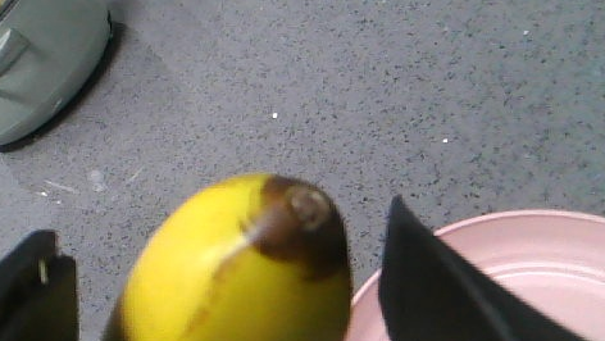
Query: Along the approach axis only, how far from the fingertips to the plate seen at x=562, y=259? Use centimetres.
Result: 16.0 centimetres
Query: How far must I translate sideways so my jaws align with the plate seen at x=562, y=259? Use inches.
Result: right 6.4 inches
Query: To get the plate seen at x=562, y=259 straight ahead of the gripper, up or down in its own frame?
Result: down
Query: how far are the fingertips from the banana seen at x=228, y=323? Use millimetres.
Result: 22 millimetres
